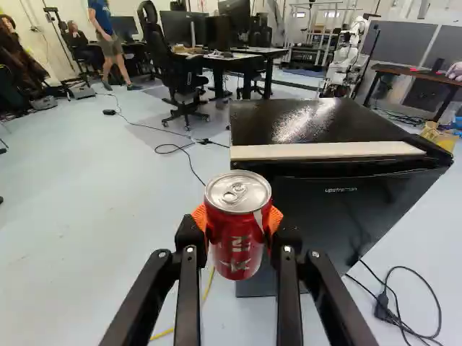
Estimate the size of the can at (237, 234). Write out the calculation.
Actual span ≈ 12.4 cm
Endpoints: (237, 170), (237, 280)
Apparent span = 280 - 170 = 110 px
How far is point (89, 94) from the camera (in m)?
3.402
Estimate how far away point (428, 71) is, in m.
2.253
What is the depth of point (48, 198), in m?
1.340
